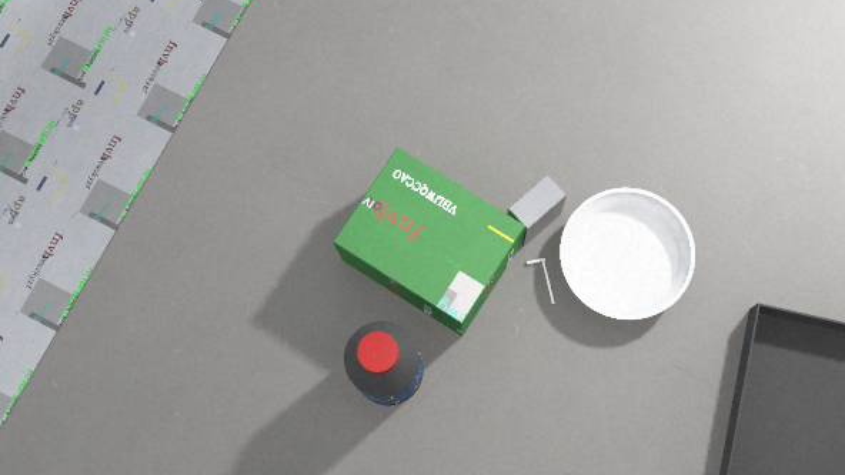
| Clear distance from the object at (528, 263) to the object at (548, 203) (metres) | 0.013 |
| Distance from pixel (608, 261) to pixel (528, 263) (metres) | 0.068 |
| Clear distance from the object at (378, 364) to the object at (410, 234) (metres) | 0.029 |
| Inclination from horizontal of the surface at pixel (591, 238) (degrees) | 0 |
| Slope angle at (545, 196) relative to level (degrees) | 0 |
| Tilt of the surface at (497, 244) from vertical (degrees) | 90 |
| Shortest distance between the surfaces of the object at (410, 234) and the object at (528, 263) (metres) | 0.011 |
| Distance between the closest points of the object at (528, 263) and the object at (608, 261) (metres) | 0.016 |
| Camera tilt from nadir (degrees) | 13 |
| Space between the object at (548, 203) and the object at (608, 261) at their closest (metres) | 0.010 |
